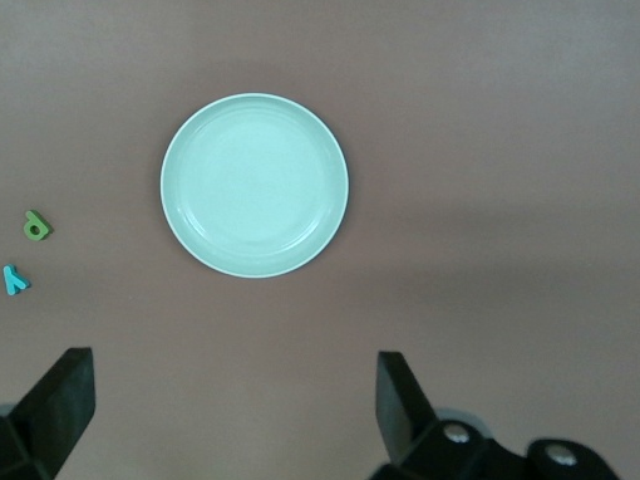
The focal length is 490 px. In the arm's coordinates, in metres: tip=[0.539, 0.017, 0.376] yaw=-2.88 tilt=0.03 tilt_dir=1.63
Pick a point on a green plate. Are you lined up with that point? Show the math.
Green plate: pixel (252, 180)
Spot straight below the gripper: (260, 189)
Gap right in the image ≈ -0.008 m
Gap up in the image ≈ 0.010 m
Image right, in the arm's axes = (cos(yaw), sin(yaw)) = (cos(-2.88), sin(-2.88)) = (-0.966, -0.259)
Image up, in the arm's axes = (-sin(yaw), cos(yaw)) = (0.259, -0.966)
Move = gap right × image right + gap up × image up = -0.008 × (-0.966, -0.259) + 0.010 × (0.259, -0.966) = (0.010, -0.008) m
Goal = tip + move = (0.539, 0.017) + (0.010, -0.008) = (0.549, 0.009) m
Distance to move = √(0.010² + (-0.008)²) = 0.013 m
Lined up (within 0.02 m)? 0.013 < 0.02, so yes
